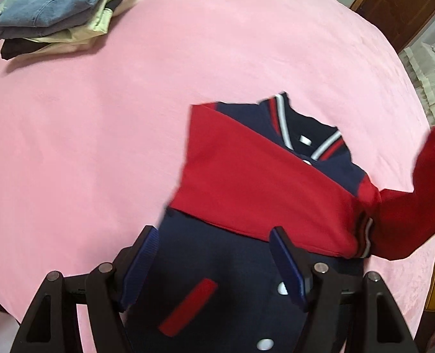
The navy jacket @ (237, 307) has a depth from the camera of 18.4 cm.
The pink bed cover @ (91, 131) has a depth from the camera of 22.2 cm.
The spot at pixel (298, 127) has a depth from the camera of 27.3 cm.
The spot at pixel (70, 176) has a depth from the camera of 20.0 cm.
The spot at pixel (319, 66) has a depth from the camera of 35.7 cm.
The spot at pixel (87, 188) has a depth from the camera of 20.1 cm.
